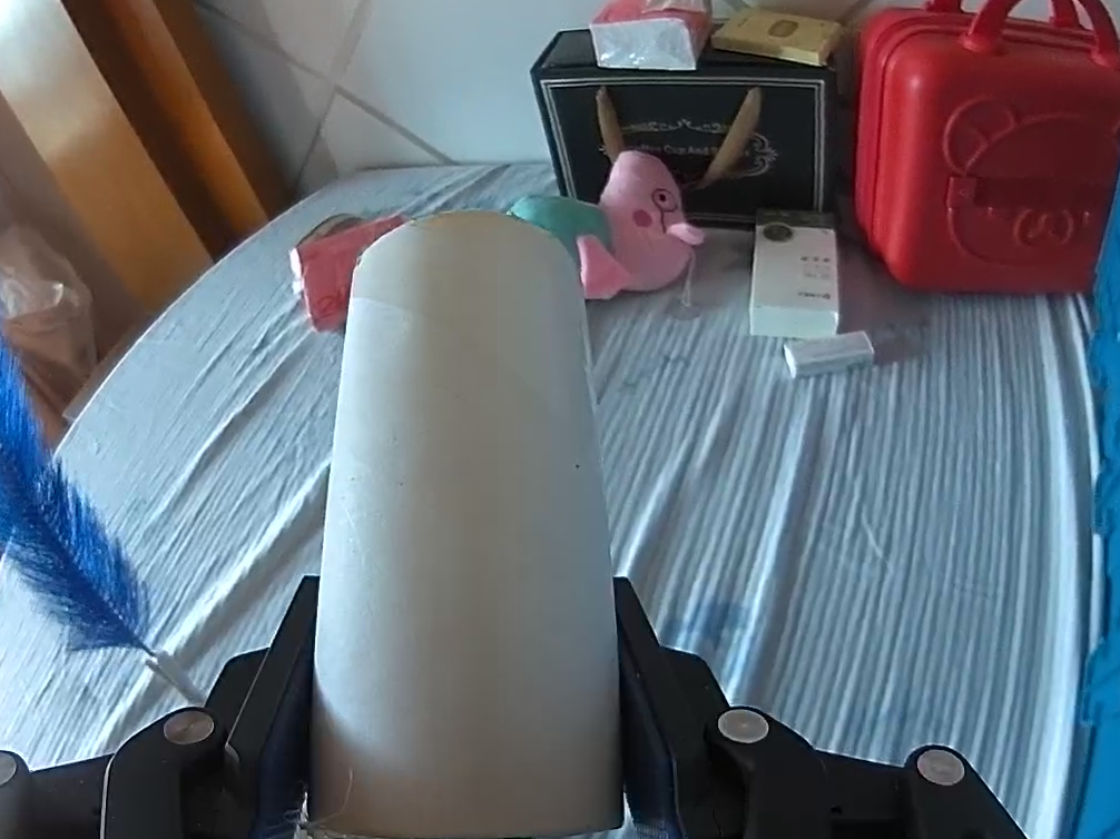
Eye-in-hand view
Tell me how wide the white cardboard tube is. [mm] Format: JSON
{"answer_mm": 42}
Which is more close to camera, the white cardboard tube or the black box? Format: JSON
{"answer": "white cardboard tube"}
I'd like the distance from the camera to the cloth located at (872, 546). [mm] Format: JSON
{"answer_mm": 398}
